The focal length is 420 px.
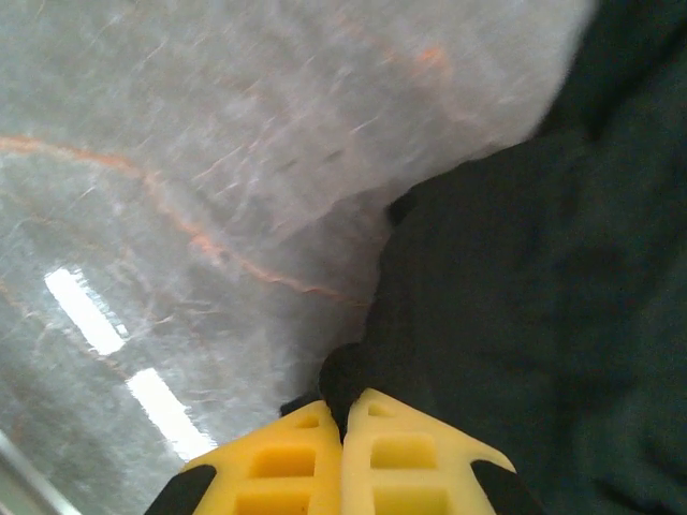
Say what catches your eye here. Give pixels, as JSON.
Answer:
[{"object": "black cloth", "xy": [346, 379]}]

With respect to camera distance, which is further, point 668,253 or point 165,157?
point 668,253

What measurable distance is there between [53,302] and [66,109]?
0.279ft

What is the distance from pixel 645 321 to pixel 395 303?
0.143 meters

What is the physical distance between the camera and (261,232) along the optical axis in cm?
20.5

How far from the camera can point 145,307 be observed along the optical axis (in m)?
0.197

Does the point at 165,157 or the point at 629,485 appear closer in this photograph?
the point at 165,157

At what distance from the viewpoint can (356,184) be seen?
213 millimetres

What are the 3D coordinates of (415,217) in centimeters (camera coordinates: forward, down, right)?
(21.9, -2.1, 4.0)

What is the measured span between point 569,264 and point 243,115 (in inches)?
7.30

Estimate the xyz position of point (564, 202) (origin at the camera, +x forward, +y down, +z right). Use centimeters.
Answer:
(22.3, -3.0, 12.0)

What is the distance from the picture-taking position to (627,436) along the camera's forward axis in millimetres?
236

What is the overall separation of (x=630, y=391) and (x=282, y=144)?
0.233m

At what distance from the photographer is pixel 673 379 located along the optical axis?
235 mm

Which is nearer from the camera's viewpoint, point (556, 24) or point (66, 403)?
point (66, 403)

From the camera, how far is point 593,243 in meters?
0.225

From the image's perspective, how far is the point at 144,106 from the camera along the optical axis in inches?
7.43

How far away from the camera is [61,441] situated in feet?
0.637
